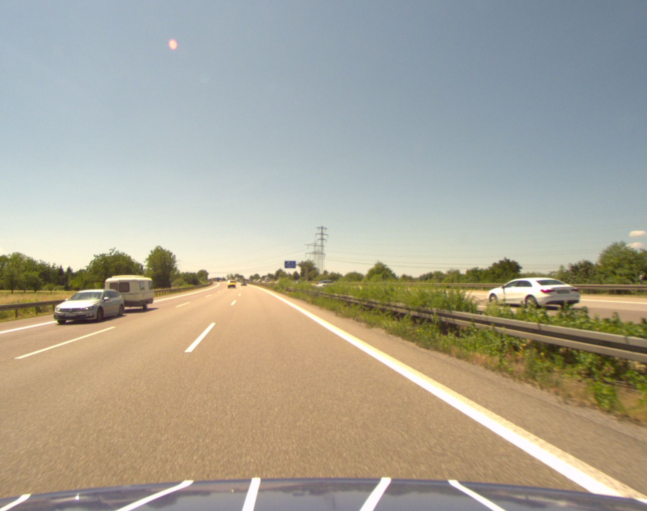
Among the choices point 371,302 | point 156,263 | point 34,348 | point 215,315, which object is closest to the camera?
point 34,348

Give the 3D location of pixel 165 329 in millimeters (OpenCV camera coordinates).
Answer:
(-5754, 2652, 12941)

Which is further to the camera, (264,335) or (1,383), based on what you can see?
(264,335)

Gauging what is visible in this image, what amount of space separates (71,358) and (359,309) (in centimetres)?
1105

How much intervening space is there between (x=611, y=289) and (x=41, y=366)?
18.6 meters

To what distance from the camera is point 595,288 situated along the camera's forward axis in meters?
16.5

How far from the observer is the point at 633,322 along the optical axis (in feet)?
48.7

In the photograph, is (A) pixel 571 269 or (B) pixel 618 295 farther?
(A) pixel 571 269

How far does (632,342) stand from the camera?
221 inches

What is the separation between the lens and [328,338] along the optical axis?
34.7ft

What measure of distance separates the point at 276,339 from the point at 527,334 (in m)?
5.85

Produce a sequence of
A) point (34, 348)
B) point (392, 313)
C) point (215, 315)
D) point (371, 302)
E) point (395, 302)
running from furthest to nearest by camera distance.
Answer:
1. point (215, 315)
2. point (371, 302)
3. point (392, 313)
4. point (395, 302)
5. point (34, 348)

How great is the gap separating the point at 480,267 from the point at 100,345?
1828 inches

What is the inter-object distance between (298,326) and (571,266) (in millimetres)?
29775

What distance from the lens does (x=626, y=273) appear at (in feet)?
100

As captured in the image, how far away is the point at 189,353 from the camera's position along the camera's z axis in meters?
8.36

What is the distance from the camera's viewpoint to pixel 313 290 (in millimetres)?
31612

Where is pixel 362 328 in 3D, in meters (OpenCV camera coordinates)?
(1.13, 2.44, 12.91)

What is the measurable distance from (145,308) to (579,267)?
33.5 m

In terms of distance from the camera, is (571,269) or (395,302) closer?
(395,302)

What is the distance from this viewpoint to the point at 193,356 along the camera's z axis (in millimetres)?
8293

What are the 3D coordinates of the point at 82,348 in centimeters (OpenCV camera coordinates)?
(-655, 248, 922)

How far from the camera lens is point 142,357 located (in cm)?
799
